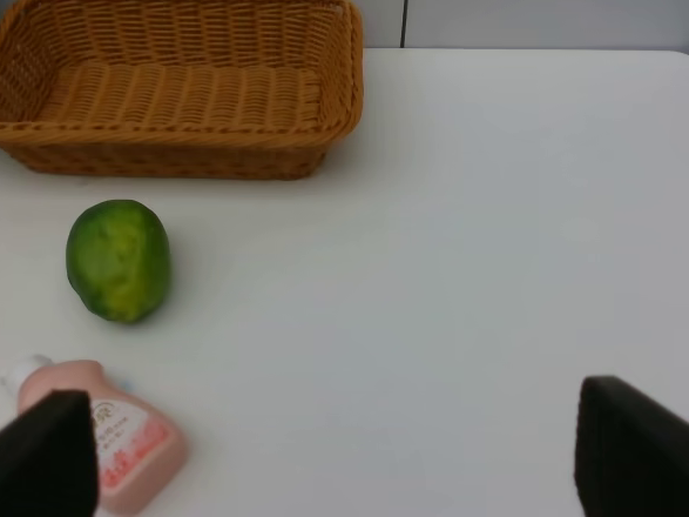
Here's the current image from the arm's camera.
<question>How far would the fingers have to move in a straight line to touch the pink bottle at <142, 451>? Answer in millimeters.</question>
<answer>That's about 250 mm.</answer>
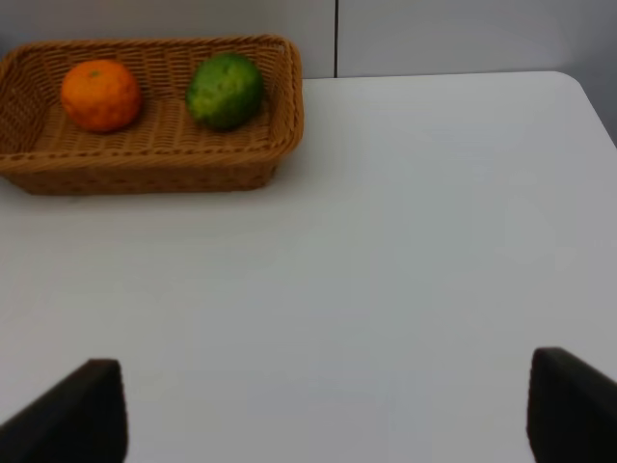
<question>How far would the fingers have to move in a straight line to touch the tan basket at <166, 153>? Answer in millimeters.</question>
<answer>That's about 404 mm.</answer>
